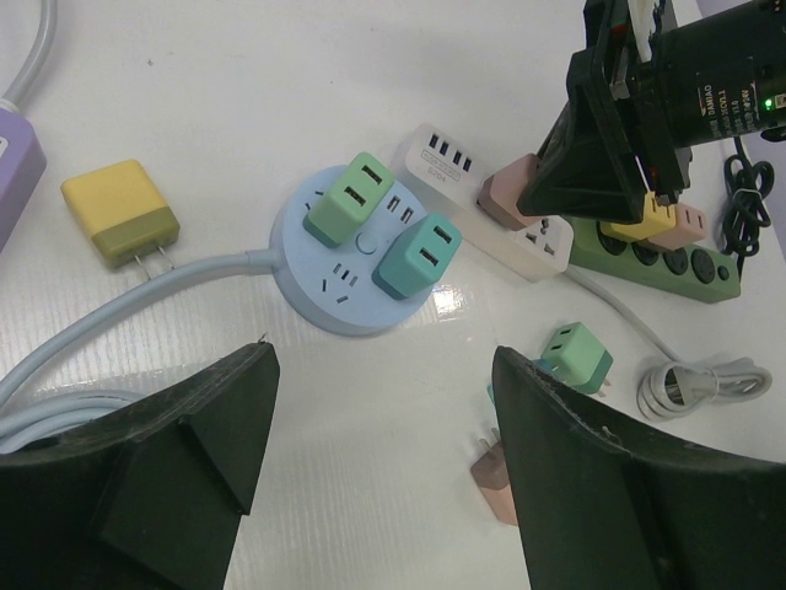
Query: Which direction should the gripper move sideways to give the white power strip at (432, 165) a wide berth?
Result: Left
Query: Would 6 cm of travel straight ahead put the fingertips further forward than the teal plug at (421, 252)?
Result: No
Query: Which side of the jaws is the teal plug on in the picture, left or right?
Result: Right
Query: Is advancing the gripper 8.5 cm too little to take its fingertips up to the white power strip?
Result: Yes
